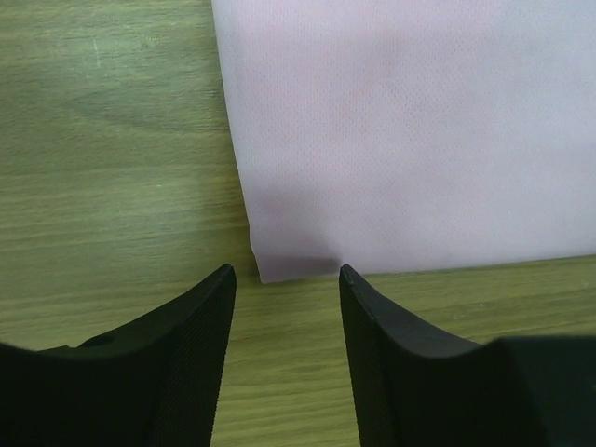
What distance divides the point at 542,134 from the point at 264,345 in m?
0.160

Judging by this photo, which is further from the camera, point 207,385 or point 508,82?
point 508,82

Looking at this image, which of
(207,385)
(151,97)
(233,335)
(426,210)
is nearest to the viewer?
(207,385)

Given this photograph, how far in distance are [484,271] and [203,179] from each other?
14.5cm

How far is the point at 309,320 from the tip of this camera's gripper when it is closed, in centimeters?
4.6

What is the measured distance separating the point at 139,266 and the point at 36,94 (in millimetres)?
78

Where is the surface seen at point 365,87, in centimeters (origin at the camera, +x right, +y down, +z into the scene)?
(2.5, -5.4, 13.9)

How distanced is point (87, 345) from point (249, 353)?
0.405 feet

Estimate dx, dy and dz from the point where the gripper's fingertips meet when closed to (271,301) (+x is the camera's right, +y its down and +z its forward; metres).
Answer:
(-0.008, 0.017, 0.029)

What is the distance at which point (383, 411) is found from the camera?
7.1 cm

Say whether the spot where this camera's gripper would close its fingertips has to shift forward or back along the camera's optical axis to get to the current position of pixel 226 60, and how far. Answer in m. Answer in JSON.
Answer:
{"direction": "back", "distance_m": 0.022}

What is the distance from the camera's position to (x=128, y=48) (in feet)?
0.432

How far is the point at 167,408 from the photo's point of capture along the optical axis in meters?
0.074

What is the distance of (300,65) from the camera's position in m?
0.132

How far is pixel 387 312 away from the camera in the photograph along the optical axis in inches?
3.72

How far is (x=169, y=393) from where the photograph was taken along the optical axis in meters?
0.076

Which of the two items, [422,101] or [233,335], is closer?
[422,101]

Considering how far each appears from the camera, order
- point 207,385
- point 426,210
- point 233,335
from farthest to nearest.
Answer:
point 233,335 > point 426,210 > point 207,385

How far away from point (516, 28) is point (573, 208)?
85 mm

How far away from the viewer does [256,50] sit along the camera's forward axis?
128mm

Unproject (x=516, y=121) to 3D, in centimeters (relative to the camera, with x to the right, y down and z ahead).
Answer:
(8.9, -4.4, 14.9)

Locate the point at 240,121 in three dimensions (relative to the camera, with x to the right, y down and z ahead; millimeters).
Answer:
(-22, -40, 137)

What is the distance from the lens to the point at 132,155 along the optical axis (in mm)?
146

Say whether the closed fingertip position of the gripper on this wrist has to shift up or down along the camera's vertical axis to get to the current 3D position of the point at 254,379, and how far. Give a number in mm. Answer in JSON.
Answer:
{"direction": "down", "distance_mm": 63}

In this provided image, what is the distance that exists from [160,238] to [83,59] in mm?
74

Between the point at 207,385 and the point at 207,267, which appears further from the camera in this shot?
the point at 207,267

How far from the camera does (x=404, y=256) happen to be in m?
0.166
